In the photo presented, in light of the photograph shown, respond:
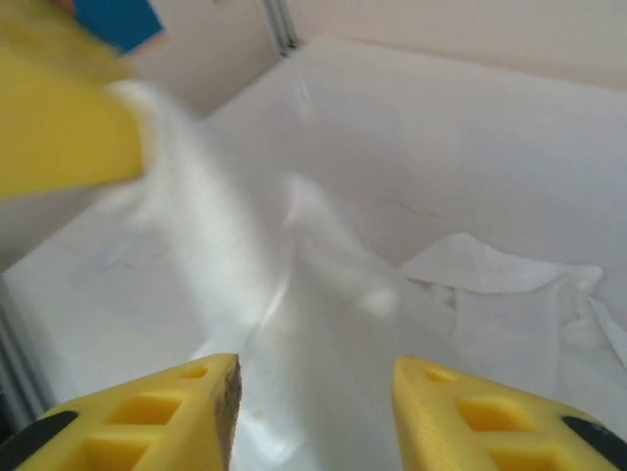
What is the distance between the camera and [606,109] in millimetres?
455

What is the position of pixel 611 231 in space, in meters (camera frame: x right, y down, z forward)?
(0.286, -0.004, 0.363)

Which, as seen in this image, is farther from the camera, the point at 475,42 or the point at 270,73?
the point at 270,73

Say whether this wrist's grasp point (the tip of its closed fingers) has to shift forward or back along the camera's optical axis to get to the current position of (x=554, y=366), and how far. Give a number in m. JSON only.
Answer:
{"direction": "forward", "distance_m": 0.211}

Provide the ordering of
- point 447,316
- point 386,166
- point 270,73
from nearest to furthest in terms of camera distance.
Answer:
1. point 447,316
2. point 386,166
3. point 270,73

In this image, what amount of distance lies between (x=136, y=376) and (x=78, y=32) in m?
0.376

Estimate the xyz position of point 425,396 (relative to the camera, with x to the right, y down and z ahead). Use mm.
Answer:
(21, 30, 72)

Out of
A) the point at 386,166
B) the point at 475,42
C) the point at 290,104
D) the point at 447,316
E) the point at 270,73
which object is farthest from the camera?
the point at 270,73

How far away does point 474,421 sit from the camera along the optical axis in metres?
0.072

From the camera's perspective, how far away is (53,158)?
7.8 centimetres

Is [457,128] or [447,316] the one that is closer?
[447,316]

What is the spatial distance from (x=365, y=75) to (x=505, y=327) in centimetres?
46.6

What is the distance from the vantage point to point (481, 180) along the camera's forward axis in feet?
1.443

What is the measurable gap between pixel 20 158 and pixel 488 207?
422mm

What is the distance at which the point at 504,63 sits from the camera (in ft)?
1.820

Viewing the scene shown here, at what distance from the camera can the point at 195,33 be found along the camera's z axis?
694 mm

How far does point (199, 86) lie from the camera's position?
73.9 centimetres

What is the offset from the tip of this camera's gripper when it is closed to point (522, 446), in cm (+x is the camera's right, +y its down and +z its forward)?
(3.1, -0.1, -3.5)

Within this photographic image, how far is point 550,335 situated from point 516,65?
0.405m

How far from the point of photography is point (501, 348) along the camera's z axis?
32.2 cm

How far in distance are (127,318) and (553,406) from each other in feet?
1.533

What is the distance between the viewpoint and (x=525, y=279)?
356 mm

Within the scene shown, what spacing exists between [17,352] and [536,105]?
0.717 m

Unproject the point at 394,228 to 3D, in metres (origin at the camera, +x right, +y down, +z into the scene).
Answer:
(0.093, -0.008, 0.432)

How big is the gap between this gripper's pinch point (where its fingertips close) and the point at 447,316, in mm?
272

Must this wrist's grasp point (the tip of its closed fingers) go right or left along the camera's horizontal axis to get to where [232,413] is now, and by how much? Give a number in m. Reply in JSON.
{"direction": "left", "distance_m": 0.020}

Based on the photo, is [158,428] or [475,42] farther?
[475,42]
